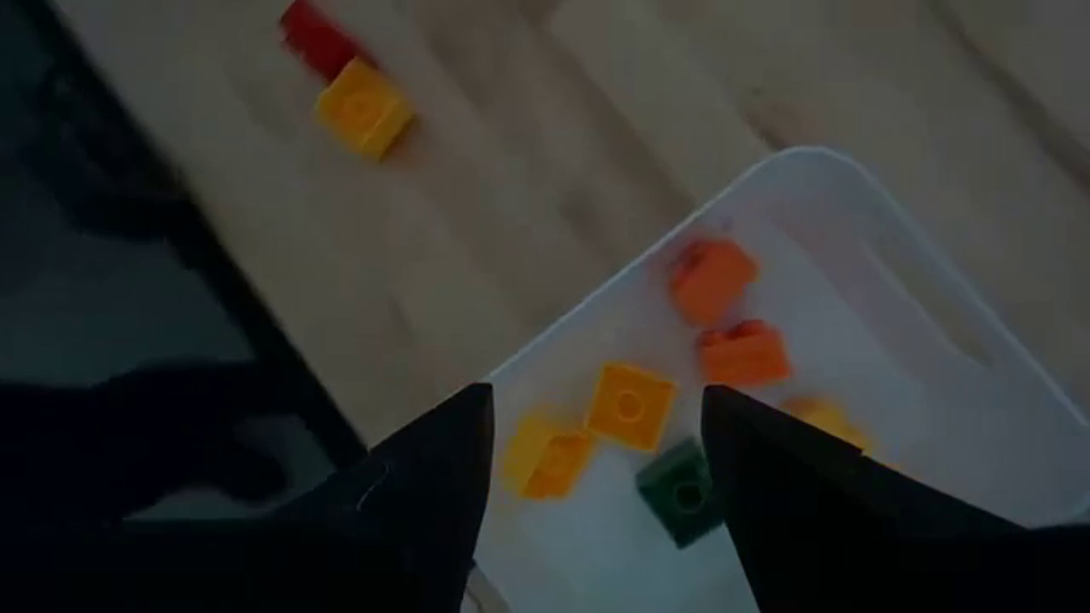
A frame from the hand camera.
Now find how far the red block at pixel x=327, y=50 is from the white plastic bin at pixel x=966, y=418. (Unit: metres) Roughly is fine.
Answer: 0.33
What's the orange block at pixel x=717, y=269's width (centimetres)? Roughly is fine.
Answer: 3
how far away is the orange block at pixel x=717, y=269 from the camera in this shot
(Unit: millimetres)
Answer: 223
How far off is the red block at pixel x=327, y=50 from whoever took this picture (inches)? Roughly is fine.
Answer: 10
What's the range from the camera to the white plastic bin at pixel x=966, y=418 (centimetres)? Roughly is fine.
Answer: 23
